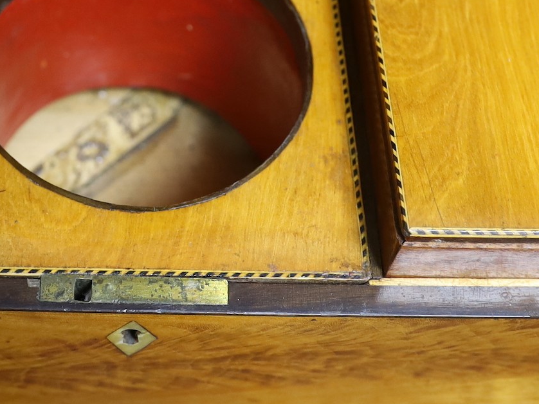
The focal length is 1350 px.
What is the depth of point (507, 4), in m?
0.370
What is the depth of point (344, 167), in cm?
36.3
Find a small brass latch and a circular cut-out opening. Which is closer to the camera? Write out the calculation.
Small brass latch: pixel (132, 290), depth ~ 34.6 cm
Circular cut-out opening: pixel (137, 67), depth ~ 47.7 cm
Depths: 34.6 < 47.7
Answer: small brass latch
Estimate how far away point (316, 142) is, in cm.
36.7
